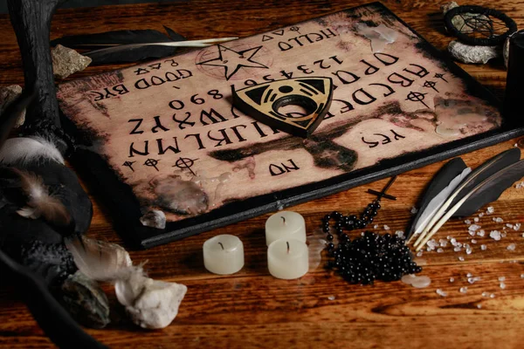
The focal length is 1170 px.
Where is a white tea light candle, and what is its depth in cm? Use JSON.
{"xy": [224, 254], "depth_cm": 113.2}
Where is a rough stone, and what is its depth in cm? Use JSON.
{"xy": [149, 300], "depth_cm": 108.2}
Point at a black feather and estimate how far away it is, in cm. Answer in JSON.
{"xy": [122, 40], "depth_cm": 151.2}
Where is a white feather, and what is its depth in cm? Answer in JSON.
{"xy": [101, 259], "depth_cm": 113.8}
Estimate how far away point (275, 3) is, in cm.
161.4
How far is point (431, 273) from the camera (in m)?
1.141
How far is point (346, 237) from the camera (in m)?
1.180
